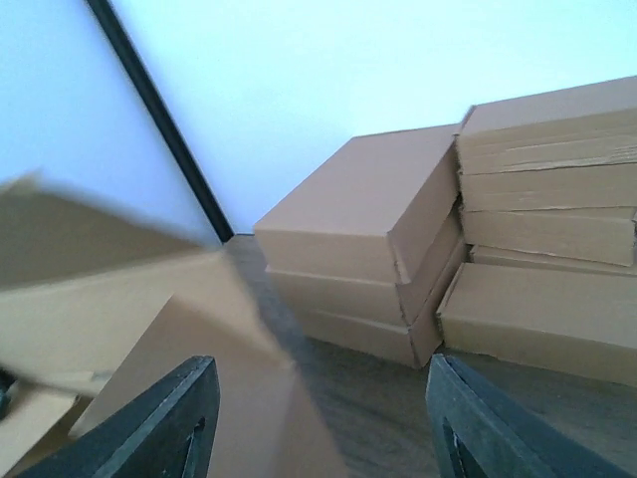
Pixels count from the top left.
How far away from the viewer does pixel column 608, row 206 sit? ~15.6 inches
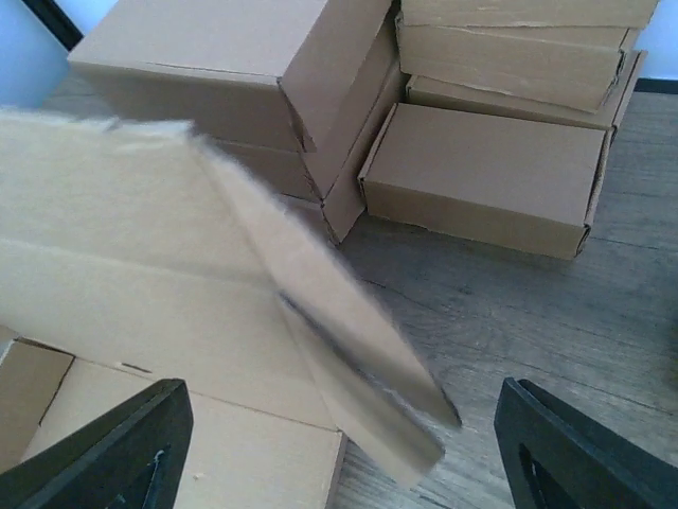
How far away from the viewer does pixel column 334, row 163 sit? ~13.2 inches
